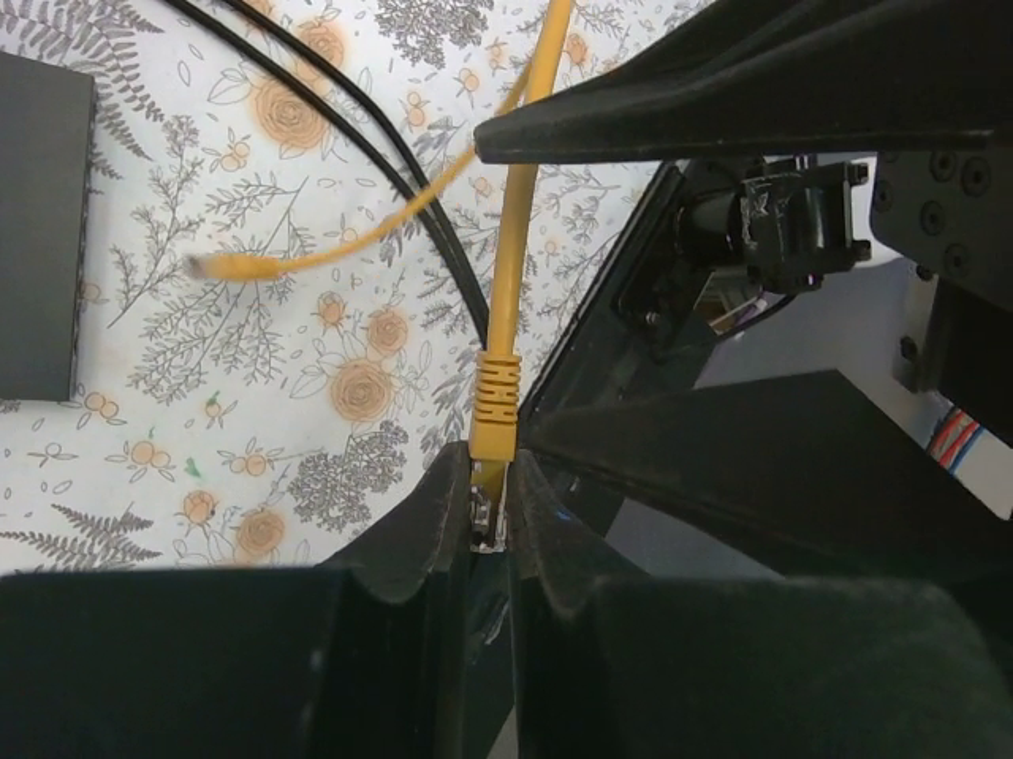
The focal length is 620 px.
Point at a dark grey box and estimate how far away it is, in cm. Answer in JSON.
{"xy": [48, 101], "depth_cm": 28.7}
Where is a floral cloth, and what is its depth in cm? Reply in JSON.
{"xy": [247, 422], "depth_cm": 36.8}
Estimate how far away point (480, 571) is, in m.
0.46
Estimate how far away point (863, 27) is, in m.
0.07
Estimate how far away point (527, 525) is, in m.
0.09
